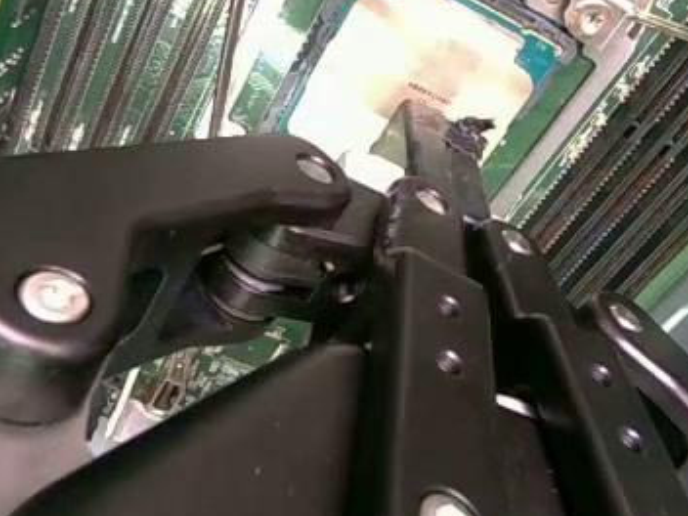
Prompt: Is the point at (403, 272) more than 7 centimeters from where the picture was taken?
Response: yes

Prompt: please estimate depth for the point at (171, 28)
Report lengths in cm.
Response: ~16.2 centimeters

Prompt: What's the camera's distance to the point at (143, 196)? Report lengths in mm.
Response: ~87 millimeters

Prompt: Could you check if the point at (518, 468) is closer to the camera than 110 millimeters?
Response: yes

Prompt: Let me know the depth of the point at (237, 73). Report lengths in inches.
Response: ~6.6 inches

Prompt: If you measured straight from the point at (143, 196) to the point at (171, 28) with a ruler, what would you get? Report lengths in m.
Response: ~0.087 meters

